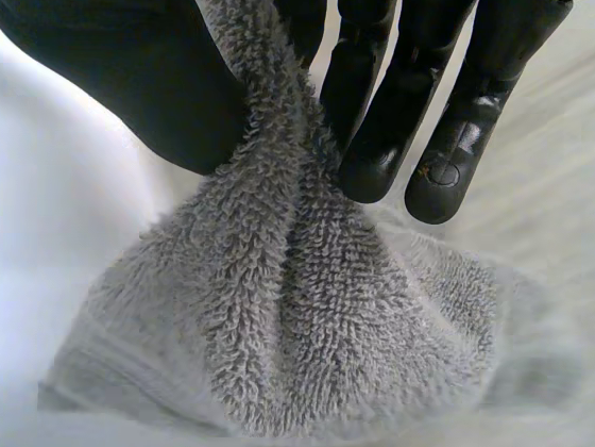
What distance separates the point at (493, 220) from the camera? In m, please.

0.551

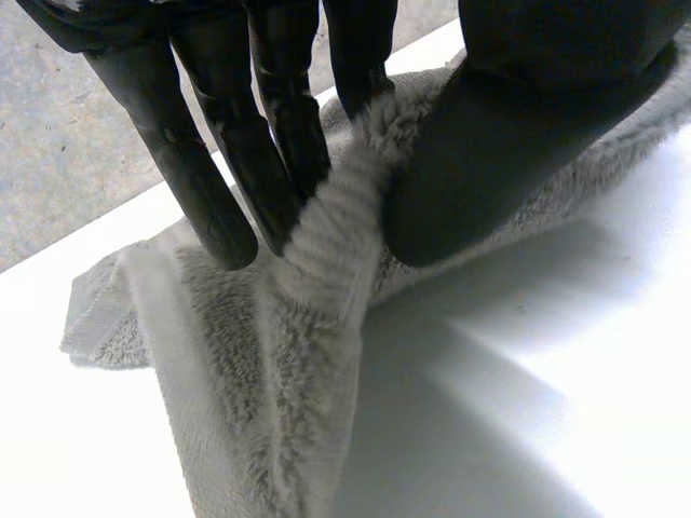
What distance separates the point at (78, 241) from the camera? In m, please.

0.555

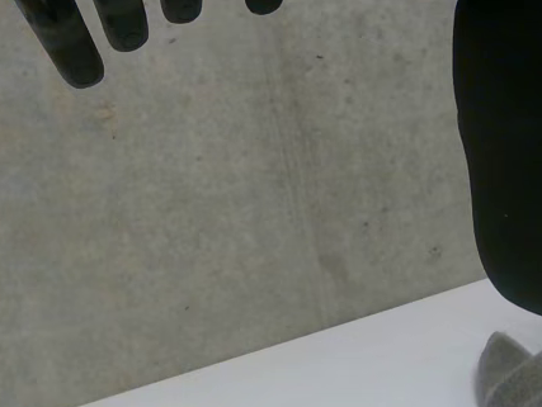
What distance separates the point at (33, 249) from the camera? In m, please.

0.706

